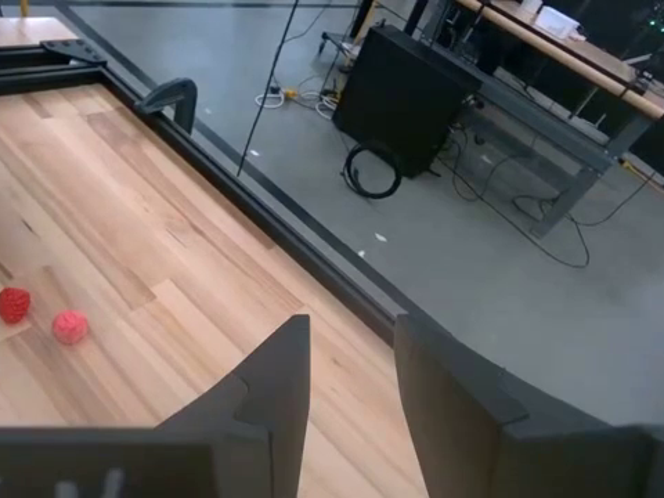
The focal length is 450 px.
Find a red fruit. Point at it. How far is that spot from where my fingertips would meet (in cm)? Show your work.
Where the fingertips would meet: at (359, 327), depth ≈ 10.9 cm
Red fruit: at (13, 298), depth ≈ 34.5 cm
Ahead = object depth - fingertip depth = 34.5 - 10.9 = 23.6 cm
Right of the fingertips ≈ -24.6 cm
Down from the fingertips ≈ 1.8 cm
Total distance = √(ahead² + right² + down²) = √(23.6² + (-24.6)² + 1.8²) = 34.1 cm
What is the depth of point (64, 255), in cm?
41.0
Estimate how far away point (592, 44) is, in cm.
236.3
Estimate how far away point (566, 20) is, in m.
2.408
